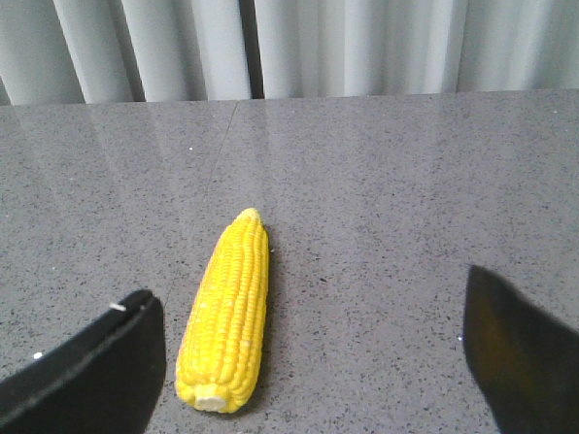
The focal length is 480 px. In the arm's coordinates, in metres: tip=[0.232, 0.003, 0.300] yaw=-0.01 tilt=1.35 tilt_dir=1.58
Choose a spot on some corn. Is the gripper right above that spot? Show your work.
Corn: pixel (217, 370)
Spot straight below the gripper: below the picture
Gap right in the picture ≈ -0.069 m
Gap up in the picture ≈ 0.093 m
Picture right, in the arm's axes = (cos(yaw), sin(yaw)) = (cos(-0.01), sin(-0.01)) = (1.000, -0.010)
Picture up, in the arm's axes = (-sin(yaw), cos(yaw)) = (0.010, 1.000)
Move = gap right * picture right + gap up * picture up = -0.069 * (1.000, -0.010) + 0.093 * (0.010, 1.000) = (-0.068, 0.094) m
New position = tip + move = (0.232, 0.003) + (-0.068, 0.094) = (0.164, 0.097) m
Length of the move = sqrt((-0.068)^2 + 0.094^2) = 0.116 m
Lined up (within 0.02 m)? 0.116 >= 0.02, so no
